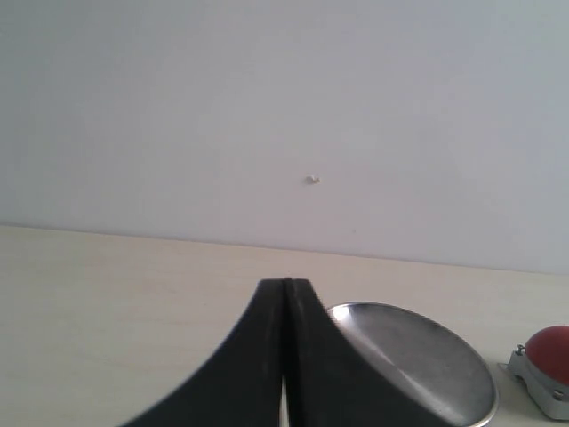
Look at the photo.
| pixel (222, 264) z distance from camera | 64 cm |
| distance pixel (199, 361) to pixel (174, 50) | 40 cm |
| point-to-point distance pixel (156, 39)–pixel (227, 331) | 39 cm |
